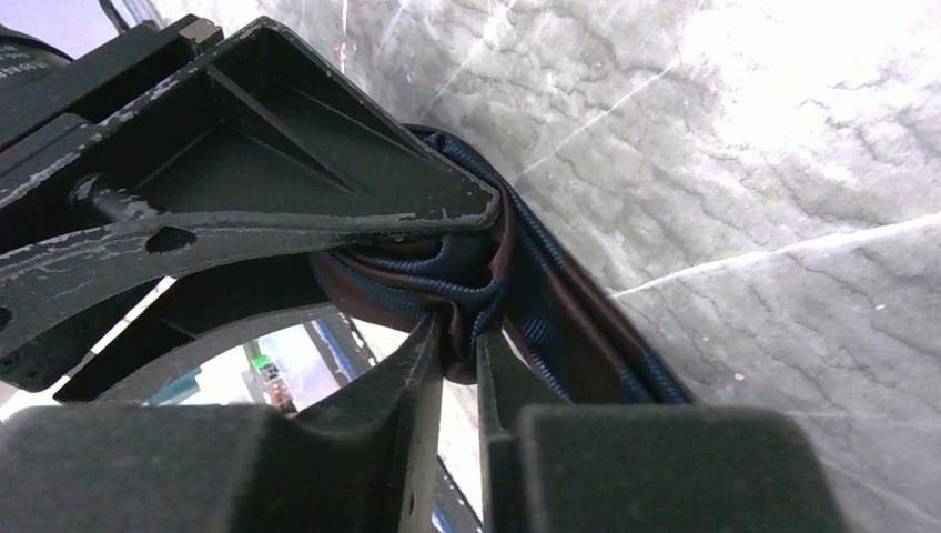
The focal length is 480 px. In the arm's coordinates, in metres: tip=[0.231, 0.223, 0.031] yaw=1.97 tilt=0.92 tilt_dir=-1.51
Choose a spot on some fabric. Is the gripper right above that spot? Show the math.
Fabric: at (498, 278)
Going straight down, the gripper lands at: (514, 296)
Error right in the picture ≈ 0.012 m (measured in the arm's xy plane; from this camera angle, the point appears left of the landing spot)
Error up in the picture ≈ 0.022 m
Picture right, in the arm's axes = (cos(yaw), sin(yaw)) = (cos(1.97), sin(1.97)) = (-0.389, 0.921)
Picture up, in the arm's axes = (-sin(yaw), cos(yaw)) = (-0.921, -0.389)
Move = error right * picture right + error up * picture up = 0.012 * (-0.389, 0.921) + 0.022 * (-0.921, -0.389) = (-0.025, 0.002) m
New position = tip + move = (0.231, 0.223) + (-0.025, 0.002) = (0.206, 0.225) m
Length of the move = sqrt((-0.025)^2 + 0.002^2) = 0.025 m
Lined up (within 0.02 m)? 0.025 >= 0.02, so no
